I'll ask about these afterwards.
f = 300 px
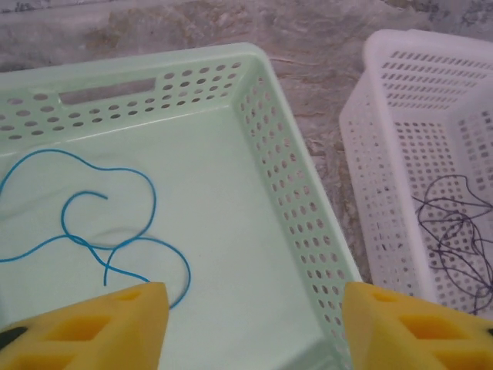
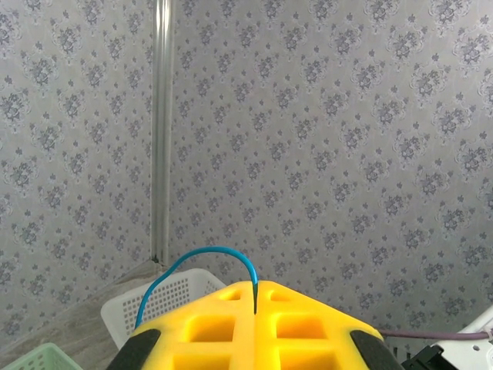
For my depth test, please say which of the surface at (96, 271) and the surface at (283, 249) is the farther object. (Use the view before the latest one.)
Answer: The surface at (283, 249)
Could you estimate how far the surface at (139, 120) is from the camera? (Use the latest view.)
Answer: 0.824 m
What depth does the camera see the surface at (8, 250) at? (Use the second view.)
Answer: 0.596 m
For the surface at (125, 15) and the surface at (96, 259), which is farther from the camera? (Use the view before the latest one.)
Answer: The surface at (125, 15)
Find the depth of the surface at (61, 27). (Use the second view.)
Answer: 0.588 m
